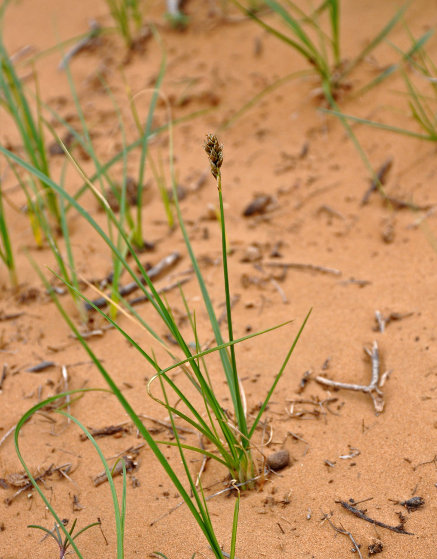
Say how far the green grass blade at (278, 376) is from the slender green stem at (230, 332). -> approx 2.7 centimeters
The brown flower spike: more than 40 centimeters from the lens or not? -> no
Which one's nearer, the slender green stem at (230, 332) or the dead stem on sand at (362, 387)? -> The slender green stem is closer.
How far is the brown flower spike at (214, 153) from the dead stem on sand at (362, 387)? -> Approximately 16.7 centimeters.
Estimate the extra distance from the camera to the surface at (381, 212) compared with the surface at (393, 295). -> 7.8 centimeters.
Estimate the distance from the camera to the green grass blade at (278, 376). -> The green grass blade at (278, 376) sits about 30.3 centimeters away.
